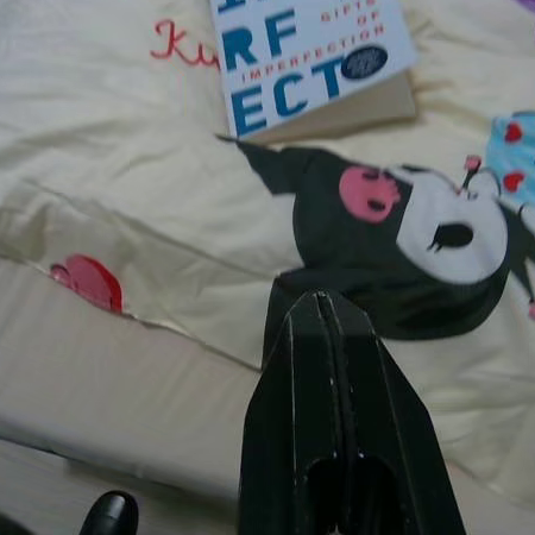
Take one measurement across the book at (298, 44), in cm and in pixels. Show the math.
Actual span ≈ 14.5 cm
Edge pixels: (217, 56), (407, 30)
Span in the image = √((407 - 217)² + (56 - 30)²) = 192 px
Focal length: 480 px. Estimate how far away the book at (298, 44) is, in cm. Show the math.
Distance from the camera = focal length · actual span / span in the image = 480 · 14.5 / 192 = 36.2 cm
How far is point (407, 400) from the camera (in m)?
0.08
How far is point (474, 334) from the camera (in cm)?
27.3
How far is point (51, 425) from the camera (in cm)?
33.7
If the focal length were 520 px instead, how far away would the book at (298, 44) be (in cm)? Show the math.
Distance from the camera = focal length · actual span / span in the image = 520 · 14.5 / 192 = 39.3 cm
